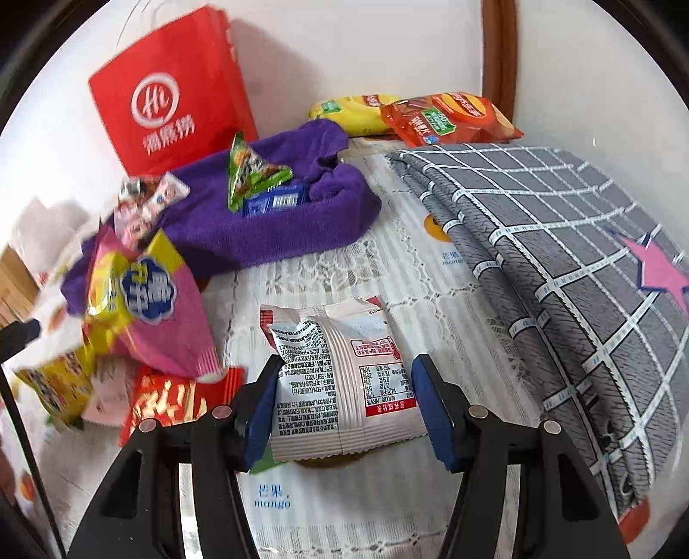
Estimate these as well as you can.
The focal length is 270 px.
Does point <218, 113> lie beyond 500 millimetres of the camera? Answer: no
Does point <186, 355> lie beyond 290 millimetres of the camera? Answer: no
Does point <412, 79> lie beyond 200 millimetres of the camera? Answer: yes
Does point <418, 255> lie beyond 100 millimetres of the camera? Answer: yes
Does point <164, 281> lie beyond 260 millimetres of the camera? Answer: no
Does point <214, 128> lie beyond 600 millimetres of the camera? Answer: no
